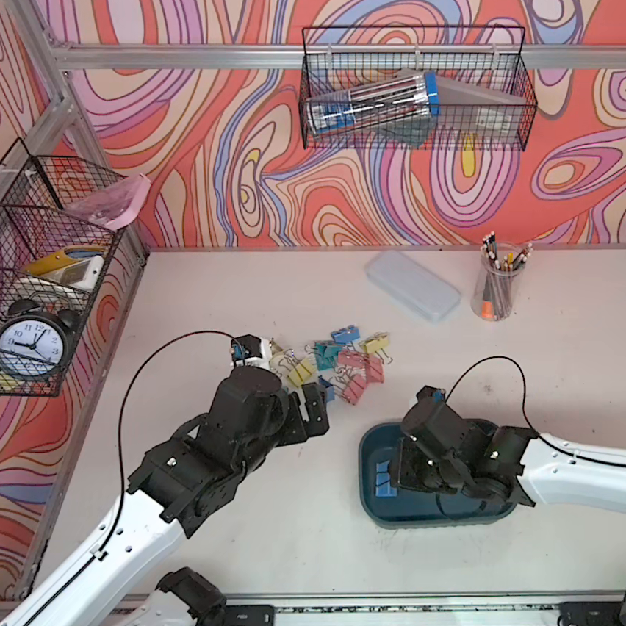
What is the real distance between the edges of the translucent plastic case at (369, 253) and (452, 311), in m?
0.237
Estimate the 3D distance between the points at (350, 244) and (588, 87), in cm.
58.3
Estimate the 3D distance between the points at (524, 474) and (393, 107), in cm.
54.0
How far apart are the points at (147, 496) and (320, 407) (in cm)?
23.9
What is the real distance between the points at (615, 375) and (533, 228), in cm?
37.8
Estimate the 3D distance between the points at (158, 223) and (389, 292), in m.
0.540
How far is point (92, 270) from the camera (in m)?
0.744
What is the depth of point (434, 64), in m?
0.904
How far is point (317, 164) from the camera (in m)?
1.102
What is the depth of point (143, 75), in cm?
95.1
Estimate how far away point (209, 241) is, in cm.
124.5
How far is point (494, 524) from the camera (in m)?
0.841
